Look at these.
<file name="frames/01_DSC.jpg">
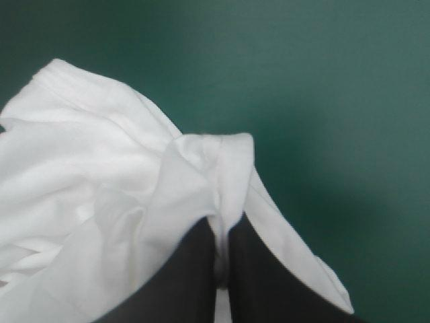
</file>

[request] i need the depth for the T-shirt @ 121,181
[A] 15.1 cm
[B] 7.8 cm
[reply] A
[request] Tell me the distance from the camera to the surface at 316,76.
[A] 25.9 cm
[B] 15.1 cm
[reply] B
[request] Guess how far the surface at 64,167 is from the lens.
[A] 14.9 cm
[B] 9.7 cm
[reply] A
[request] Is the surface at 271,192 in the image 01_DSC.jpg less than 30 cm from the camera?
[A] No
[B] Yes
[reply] B
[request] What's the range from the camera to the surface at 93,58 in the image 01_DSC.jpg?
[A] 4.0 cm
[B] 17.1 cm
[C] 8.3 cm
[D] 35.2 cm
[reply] B
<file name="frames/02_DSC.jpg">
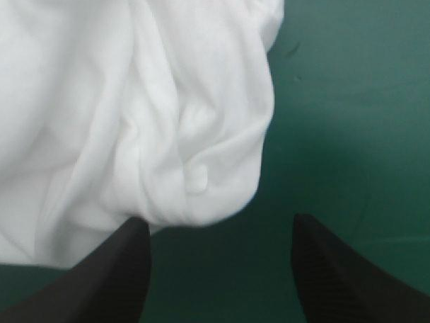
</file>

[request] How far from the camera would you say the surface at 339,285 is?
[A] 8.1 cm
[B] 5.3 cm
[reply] A
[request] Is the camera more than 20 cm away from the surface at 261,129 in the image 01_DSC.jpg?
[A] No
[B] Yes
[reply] A
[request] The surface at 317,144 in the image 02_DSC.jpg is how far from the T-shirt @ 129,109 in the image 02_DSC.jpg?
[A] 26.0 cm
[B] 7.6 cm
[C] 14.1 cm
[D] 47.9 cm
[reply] B
